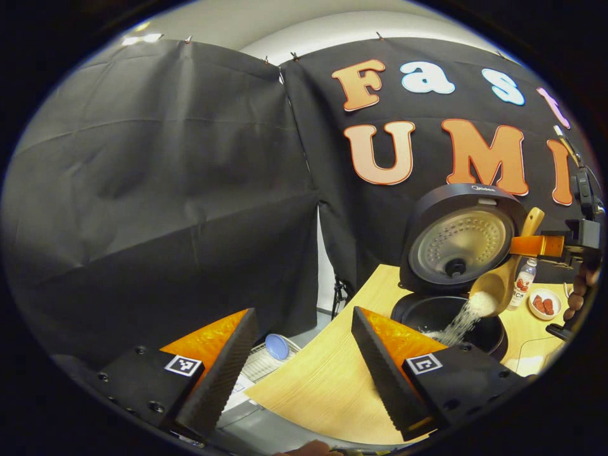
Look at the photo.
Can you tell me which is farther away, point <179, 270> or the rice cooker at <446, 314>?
Point <179, 270>
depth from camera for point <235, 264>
68.0 centimetres
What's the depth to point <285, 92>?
97.1 centimetres
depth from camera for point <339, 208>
108.5 centimetres
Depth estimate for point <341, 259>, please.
117.3 centimetres
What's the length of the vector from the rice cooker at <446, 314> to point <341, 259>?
86.0 centimetres
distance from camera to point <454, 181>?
61.4 centimetres
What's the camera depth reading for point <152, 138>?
42.8 centimetres
